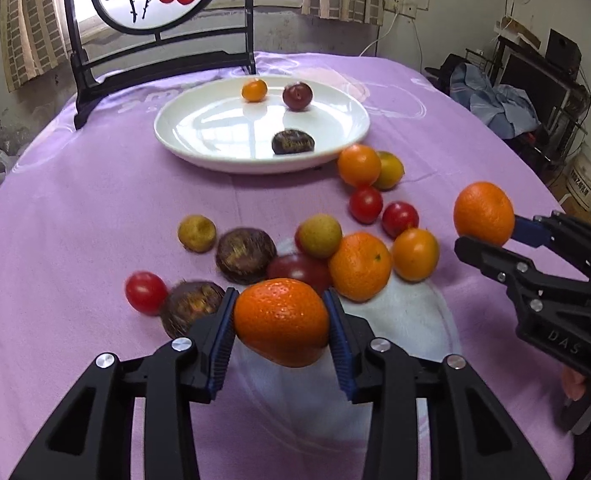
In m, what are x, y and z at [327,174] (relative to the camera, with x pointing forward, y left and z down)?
(0.250, -0.032, -0.064)

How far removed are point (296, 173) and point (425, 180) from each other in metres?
0.145

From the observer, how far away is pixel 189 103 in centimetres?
30.0

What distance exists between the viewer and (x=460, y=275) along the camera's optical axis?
0.615 ft

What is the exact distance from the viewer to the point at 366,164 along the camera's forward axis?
0.204m

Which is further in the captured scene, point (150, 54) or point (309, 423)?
point (150, 54)

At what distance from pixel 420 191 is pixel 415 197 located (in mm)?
14

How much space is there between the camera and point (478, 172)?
281 mm

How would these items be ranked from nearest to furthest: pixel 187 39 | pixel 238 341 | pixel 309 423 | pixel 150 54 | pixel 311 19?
1. pixel 309 423
2. pixel 238 341
3. pixel 187 39
4. pixel 150 54
5. pixel 311 19

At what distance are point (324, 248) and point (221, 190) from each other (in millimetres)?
125

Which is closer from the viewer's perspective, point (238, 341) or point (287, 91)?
point (238, 341)

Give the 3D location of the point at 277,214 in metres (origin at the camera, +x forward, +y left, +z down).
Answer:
(0.213, 0.015, -0.021)

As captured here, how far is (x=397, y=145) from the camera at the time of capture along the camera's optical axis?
0.980 ft

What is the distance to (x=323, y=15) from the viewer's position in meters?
0.647

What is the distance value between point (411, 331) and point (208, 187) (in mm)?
207

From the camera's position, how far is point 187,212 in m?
0.207

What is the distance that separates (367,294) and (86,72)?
0.591 m

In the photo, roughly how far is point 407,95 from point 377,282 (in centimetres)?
41.9

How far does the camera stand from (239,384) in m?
0.131

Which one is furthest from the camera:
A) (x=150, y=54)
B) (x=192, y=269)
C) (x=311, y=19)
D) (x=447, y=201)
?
(x=311, y=19)

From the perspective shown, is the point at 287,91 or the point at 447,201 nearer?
the point at 447,201

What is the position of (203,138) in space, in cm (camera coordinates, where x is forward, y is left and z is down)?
(27.2, 10.5, -11.7)

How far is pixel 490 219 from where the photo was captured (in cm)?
12.2
